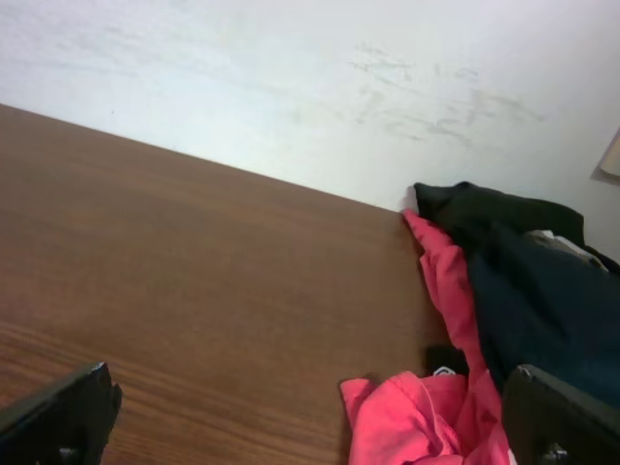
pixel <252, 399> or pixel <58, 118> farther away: Pixel <58, 118>.
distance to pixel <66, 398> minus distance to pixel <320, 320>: -30.2 centimetres.
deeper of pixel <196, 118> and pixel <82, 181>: Pixel <196, 118>.
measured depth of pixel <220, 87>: 57.7 centimetres.
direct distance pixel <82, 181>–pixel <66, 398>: 47.6 centimetres.
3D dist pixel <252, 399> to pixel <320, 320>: 10.8 centimetres.
